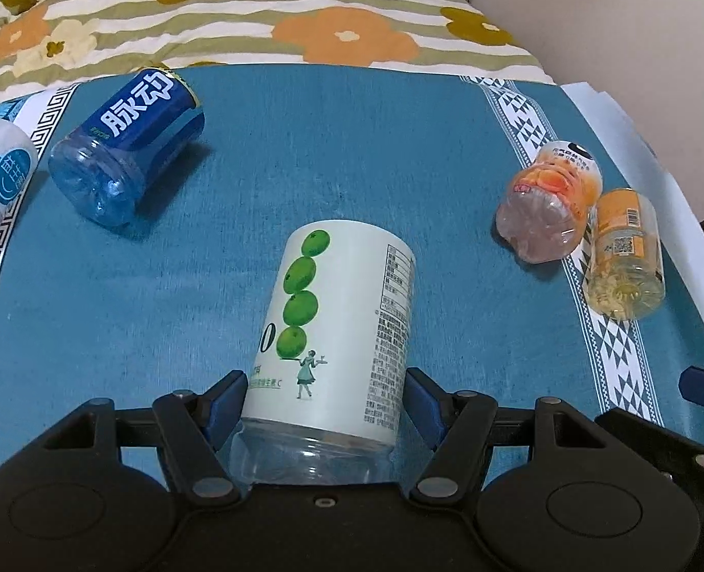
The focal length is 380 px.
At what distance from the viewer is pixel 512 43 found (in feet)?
2.423

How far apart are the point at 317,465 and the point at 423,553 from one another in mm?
80

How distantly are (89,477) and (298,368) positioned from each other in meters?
0.077

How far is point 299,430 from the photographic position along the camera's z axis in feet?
0.379

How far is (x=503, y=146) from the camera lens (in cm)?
29.3

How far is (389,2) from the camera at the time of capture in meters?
0.760

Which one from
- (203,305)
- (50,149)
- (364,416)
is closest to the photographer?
(364,416)

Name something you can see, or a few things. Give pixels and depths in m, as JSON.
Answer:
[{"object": "green-apple cup", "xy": [338, 330], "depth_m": 0.127}, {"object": "yellow cup", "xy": [625, 253], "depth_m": 0.199}, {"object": "floral striped quilt", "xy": [282, 18], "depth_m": 0.651}, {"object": "teal cloth", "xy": [333, 151], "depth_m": 0.253}]

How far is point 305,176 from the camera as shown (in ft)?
0.784

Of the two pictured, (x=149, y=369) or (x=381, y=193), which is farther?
(x=381, y=193)

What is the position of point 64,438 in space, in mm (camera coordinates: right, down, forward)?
(-70, 37, 68)

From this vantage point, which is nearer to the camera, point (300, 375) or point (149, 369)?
point (300, 375)

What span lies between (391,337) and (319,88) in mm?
237

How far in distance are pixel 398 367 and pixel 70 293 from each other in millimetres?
186

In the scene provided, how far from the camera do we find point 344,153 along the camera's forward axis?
25.4 centimetres

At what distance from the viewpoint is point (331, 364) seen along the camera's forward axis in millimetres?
122

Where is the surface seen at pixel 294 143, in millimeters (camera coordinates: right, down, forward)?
(-38, -99, 250)

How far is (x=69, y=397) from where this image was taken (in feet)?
0.507
